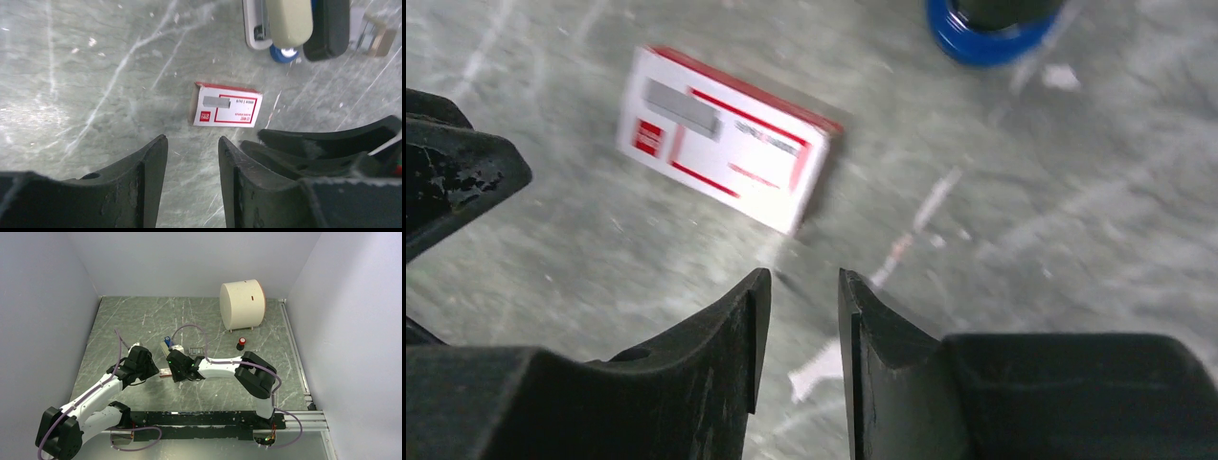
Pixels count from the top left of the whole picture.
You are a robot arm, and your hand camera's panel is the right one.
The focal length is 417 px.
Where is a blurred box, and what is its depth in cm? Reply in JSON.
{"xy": [727, 139], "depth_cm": 13.2}
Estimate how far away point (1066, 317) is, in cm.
13.7
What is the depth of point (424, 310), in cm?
22.0
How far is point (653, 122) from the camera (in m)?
0.14
